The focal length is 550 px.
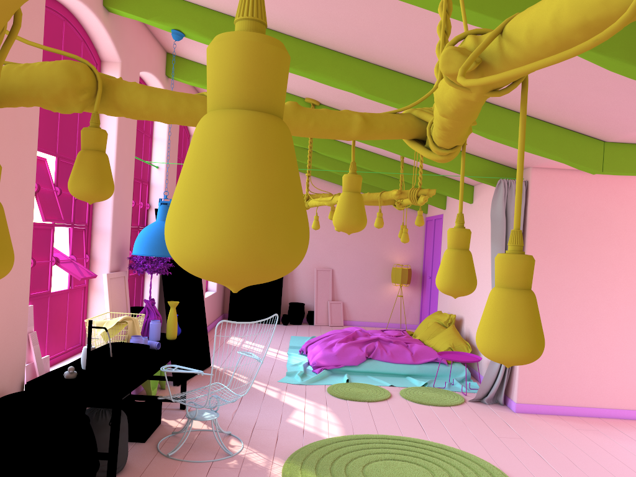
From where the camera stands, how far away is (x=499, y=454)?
17.0 ft

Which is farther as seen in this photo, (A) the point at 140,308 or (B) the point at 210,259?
(A) the point at 140,308

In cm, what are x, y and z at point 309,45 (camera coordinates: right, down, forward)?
(-7, -175, 482)

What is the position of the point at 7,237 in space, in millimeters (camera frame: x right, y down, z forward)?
(-425, -10, 753)

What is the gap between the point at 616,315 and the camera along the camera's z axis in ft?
21.5

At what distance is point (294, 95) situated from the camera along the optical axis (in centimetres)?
685

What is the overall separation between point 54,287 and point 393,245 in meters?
8.18

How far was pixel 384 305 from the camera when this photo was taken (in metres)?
12.6

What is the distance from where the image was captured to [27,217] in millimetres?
3763

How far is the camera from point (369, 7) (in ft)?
12.4

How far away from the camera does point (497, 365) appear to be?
6.74 metres

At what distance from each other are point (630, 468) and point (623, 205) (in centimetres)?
304

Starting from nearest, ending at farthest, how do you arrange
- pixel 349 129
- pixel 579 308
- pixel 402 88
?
1. pixel 349 129
2. pixel 402 88
3. pixel 579 308

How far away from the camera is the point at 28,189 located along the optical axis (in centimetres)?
375

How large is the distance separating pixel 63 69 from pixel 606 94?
149 inches

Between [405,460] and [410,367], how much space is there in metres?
3.27

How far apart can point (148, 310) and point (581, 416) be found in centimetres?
515

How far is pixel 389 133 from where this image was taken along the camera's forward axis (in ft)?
5.18

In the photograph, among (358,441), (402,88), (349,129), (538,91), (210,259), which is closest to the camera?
(210,259)

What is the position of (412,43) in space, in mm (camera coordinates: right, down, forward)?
(710, -1512, 4128)

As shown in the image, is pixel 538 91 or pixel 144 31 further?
pixel 144 31

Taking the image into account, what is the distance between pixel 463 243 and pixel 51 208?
3965mm

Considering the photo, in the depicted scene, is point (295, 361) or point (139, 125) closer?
point (139, 125)
